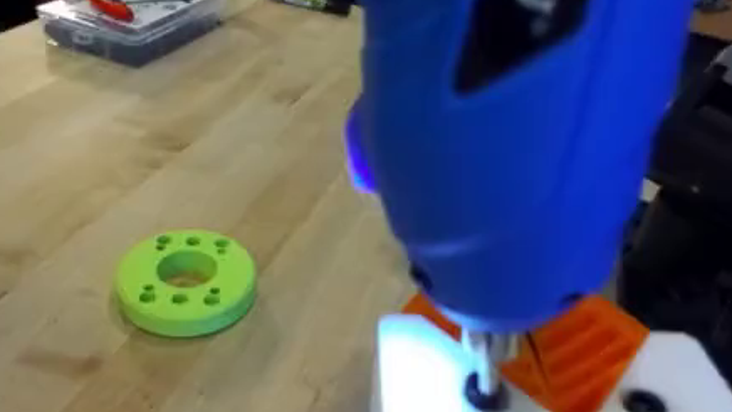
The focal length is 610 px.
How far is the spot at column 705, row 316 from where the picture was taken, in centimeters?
43
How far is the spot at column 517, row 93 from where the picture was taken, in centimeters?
8
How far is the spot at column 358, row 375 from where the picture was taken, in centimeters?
36
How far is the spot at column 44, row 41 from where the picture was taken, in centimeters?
71
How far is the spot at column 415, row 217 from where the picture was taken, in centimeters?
10
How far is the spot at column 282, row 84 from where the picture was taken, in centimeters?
69
